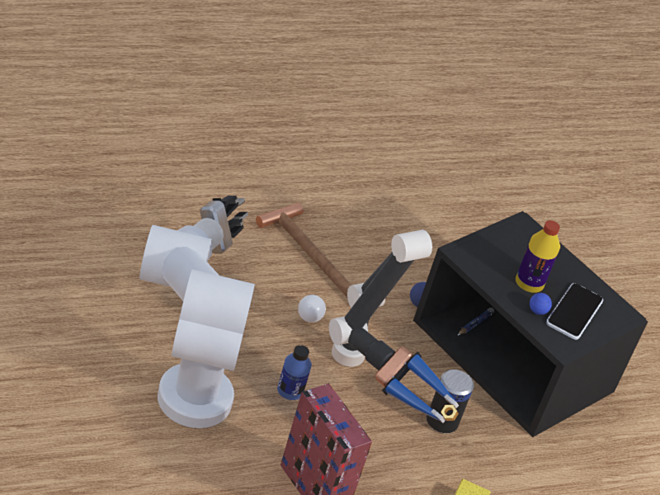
Q1. Find out if the point at <530, 148> is farther than 10 feet from the camera
A1. yes

Q2. What is the distance between the camera and the point at <376, 382> in feet? Just the number.
A2. 10.8

Q3. Depth reading at the bottle seen at <294, 374> in feet? Just the number.
A3. 10.4

Q4. Depth estimate for the point at <510, 444>, please. In feet, please. Just the number.
A4. 10.6

Q5. Nearer to camera: the point at <492, 335>, or the box seen at <325, 445>?
A5. box seen at <325, 445>

